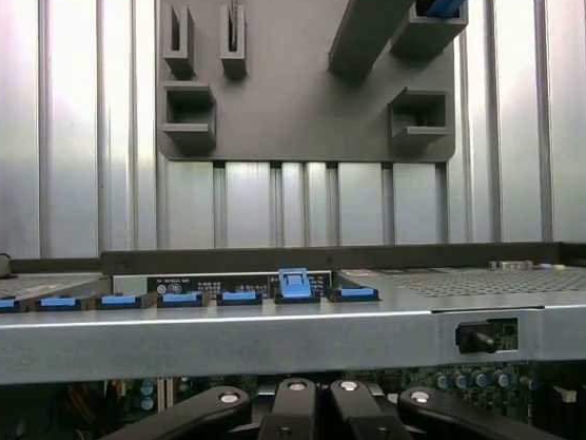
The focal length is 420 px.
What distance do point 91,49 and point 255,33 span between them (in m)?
0.116

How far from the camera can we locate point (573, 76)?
1.017 ft

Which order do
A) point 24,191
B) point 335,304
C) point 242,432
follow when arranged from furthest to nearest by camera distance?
point 24,191
point 335,304
point 242,432

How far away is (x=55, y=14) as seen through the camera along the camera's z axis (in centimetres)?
28.9

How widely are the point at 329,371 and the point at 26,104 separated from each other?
281 millimetres

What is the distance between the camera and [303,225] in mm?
292

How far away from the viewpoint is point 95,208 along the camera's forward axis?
0.283 metres

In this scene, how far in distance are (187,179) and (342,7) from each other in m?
0.164

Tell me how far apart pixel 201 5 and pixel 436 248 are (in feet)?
0.764

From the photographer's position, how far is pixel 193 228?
286 mm

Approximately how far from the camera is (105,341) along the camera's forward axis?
0.385ft

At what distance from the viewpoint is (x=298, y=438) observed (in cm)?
8.1

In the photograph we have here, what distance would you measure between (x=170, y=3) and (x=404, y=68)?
0.171m

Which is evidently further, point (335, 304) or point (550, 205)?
point (550, 205)

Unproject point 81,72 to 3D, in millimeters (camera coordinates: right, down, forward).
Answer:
(-147, -103, 288)

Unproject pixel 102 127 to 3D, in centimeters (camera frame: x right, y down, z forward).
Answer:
(-13.2, -6.4, 28.7)

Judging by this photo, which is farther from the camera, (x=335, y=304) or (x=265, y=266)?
(x=265, y=266)

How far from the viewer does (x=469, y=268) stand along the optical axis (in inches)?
10.57

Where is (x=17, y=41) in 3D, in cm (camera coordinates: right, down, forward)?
(-19.1, -12.4, 28.6)

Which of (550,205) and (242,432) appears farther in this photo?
(550,205)

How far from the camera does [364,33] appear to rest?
9.30 inches

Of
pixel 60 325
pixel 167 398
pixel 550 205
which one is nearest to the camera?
pixel 60 325

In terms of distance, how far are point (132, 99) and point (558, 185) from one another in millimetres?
314
